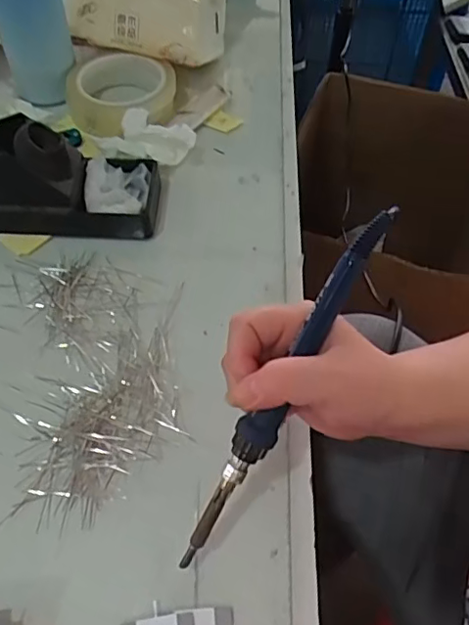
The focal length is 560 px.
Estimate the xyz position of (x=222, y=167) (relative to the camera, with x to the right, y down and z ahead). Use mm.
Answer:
(-11, -136, 525)

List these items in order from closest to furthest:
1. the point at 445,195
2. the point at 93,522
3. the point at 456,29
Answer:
the point at 93,522 < the point at 445,195 < the point at 456,29

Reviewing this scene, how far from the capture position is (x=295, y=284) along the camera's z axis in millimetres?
445

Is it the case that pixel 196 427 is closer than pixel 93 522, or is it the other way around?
pixel 93 522

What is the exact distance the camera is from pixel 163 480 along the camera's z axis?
0.344 m

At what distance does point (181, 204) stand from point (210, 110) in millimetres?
143

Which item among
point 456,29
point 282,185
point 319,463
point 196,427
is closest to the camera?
point 196,427

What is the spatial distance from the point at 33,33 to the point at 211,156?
0.692ft

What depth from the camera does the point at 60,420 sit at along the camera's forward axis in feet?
1.191

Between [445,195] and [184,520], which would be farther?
[445,195]

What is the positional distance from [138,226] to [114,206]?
0.025 metres

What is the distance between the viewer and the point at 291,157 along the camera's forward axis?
53.8 cm

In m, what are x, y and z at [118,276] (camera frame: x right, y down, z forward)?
(-0.091, -0.029, 0.440)

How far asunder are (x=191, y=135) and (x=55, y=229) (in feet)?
0.495

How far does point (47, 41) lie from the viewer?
0.552 m

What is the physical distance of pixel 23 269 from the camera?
44.3cm

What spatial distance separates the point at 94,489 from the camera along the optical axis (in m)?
0.339

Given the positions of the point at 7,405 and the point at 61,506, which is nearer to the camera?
the point at 61,506

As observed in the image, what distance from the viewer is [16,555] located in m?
0.318

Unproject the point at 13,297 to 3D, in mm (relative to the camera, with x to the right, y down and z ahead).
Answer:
(-169, -11, 426)

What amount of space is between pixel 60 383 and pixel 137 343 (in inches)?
2.34

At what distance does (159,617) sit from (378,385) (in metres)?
0.171

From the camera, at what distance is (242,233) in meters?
0.471
